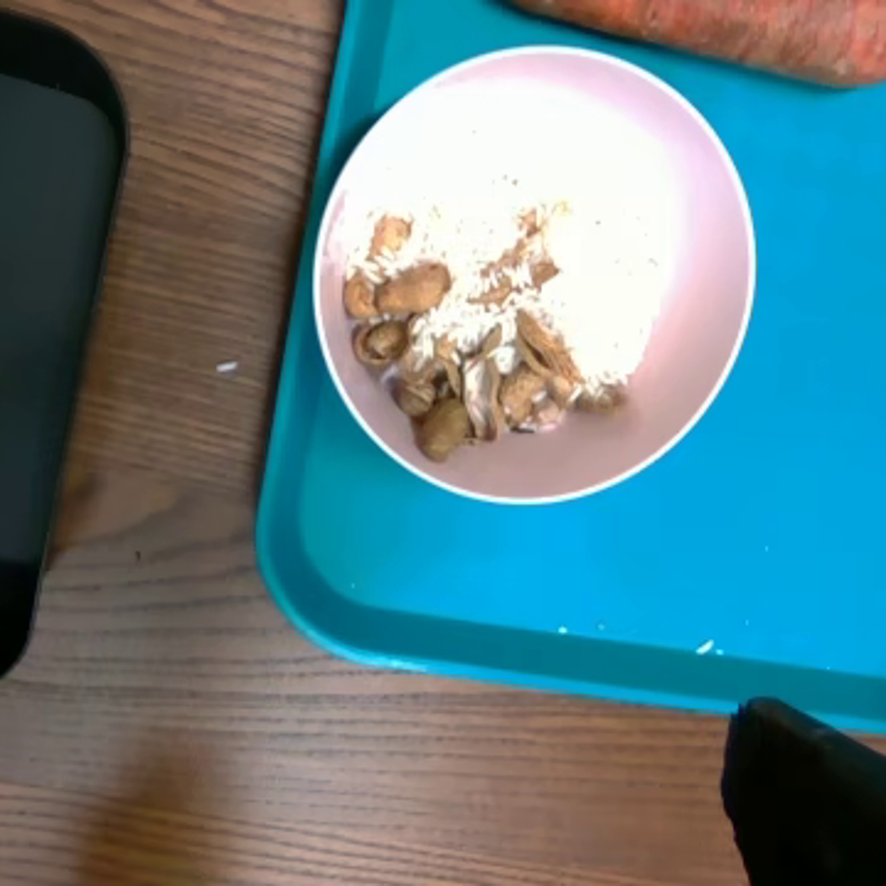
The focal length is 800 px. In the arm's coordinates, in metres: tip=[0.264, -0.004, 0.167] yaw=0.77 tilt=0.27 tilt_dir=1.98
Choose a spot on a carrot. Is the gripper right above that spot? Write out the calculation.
Carrot: pixel (828, 40)
Where the gripper would land: (293, 447)
Gap right in the image ≈ 0.152 m
Gap up in the image ≈ 0.121 m
Image right, in the arm's axes = (cos(yaw), sin(yaw)) = (cos(0.77), sin(0.77)) = (0.718, 0.696)
Image up, in the arm's axes = (-sin(yaw), cos(yaw)) = (-0.696, 0.718)
Move = gap right × image right + gap up × image up = 0.152 × (0.718, 0.696) + 0.121 × (-0.696, 0.718) = (0.025, 0.193) m
Goal = tip + move = (0.264, -0.004) + (0.025, 0.193) = (0.289, 0.189) m
Length of the move = √(0.025² + 0.193²) = 0.195 m
Lined up (within 0.02 m)? 0.195 ≥ 0.02, so no
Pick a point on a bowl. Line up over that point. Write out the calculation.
Bowl: pixel (616, 114)
Where the gripper would land: (293, 447)
Gap right in the image ≈ 0.085 m
Gap up in the image ≈ 0.097 m
Image right, in the arm's axes = (cos(yaw), sin(yaw)) = (cos(0.77), sin(0.77)) = (0.718, 0.696)
Image up, in the arm's axes = (-sin(yaw), cos(yaw)) = (-0.696, 0.718)
Move = gap right × image right + gap up × image up = 0.085 × (0.718, 0.696) + 0.097 × (-0.696, 0.718) = (-0.006, 0.129) m
Goal = tip + move = (0.264, -0.004) + (-0.006, 0.129) = (0.258, 0.125) m
Length of the move = √((-0.006)² + 0.129²) = 0.129 m
Lined up already (within 0.02 m)? 0.129 ≥ 0.02, so no
